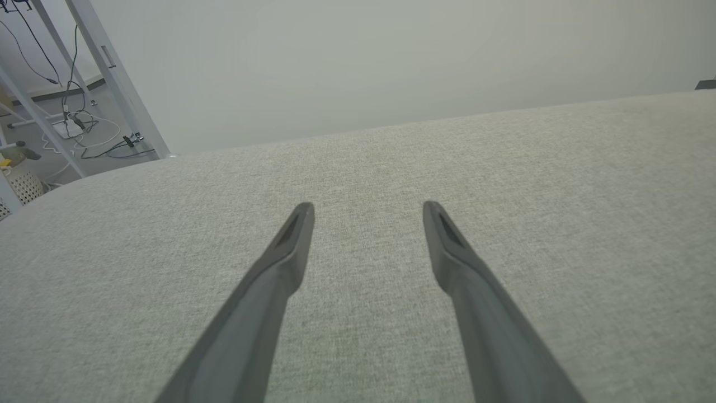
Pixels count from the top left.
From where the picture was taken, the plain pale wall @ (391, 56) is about 48 centimeters away.
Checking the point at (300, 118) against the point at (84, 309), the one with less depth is the point at (84, 309).
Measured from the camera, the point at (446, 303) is 13 centimeters away.
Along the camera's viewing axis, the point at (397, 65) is 48 centimeters out.
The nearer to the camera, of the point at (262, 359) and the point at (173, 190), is the point at (262, 359).
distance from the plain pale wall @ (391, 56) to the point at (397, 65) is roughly 2 centimeters
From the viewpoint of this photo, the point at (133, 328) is 13 centimeters away.
